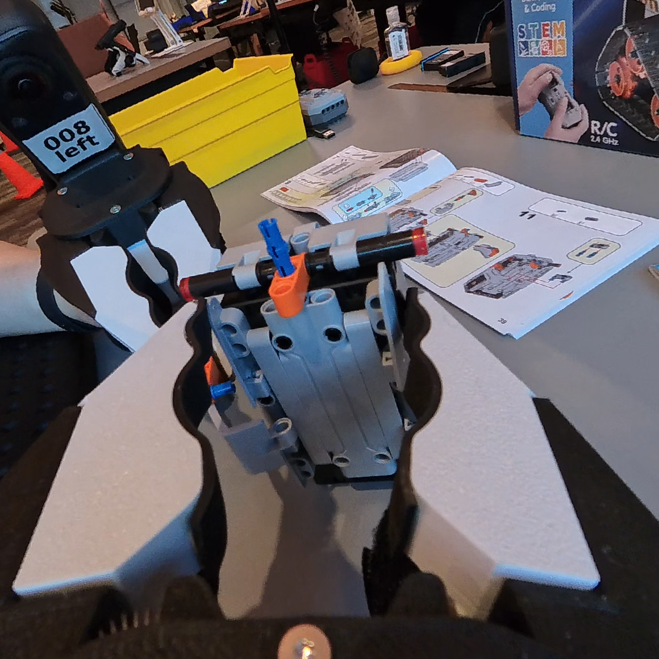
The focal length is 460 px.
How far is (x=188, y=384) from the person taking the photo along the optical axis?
0.323ft

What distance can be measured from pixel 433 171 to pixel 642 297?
0.220 metres

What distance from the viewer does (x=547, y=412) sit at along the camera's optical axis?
0.089 meters

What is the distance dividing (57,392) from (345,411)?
23.1 centimetres

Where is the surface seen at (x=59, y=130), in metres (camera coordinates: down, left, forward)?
(-0.100, 0.136, 0.226)

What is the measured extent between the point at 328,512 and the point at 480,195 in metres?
0.267

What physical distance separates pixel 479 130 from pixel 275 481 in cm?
41.3

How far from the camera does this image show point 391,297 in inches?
5.24

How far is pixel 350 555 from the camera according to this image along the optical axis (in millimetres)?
179

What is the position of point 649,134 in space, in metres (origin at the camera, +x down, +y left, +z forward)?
(-0.134, -0.220, 0.327)

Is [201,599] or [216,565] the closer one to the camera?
[201,599]

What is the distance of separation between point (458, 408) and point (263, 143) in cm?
58.4

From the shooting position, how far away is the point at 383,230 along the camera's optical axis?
132 mm

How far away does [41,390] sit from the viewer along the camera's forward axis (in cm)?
30.0

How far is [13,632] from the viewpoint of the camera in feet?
0.177

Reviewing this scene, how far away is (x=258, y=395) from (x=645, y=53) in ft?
1.093

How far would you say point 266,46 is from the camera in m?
4.336

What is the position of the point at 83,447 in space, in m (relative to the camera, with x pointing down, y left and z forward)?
(0.021, 0.044, 0.079)

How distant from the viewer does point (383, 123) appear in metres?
0.585
